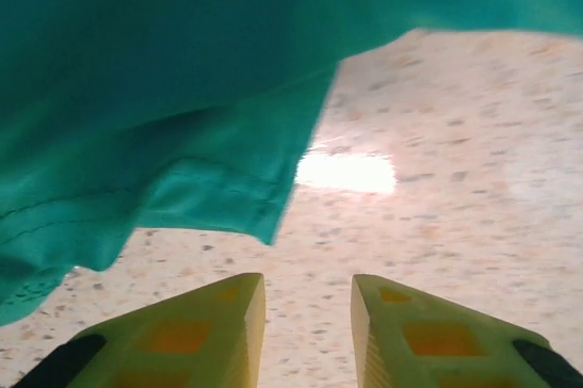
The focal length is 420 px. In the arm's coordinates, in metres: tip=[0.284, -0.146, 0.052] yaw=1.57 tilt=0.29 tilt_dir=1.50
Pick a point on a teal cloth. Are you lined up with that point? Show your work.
Teal cloth: at (157, 33)
Spot straight below the gripper: (274, 202)
Gap right in the image ≈ -0.025 m
Gap up in the image ≈ 0.053 m
Image right, in the arm's axes = (cos(yaw), sin(yaw)) = (cos(1.57), sin(1.57)) = (0.001, 1.000)
Image up, in the arm's axes = (-sin(yaw), cos(yaw)) = (-1.000, 0.001)
Move = gap right × image right + gap up × image up = -0.025 × (0.001, 1.000) + 0.053 × (-1.000, 0.001) = (-0.053, -0.025) m
Target = tip + move = (0.284, -0.146) + (-0.053, -0.025) = (0.231, -0.171) m
Distance to move = √((-0.053)² + (-0.025)²) = 0.059 m
Lined up (within 0.02 m)? 0.059 ≥ 0.02, so no
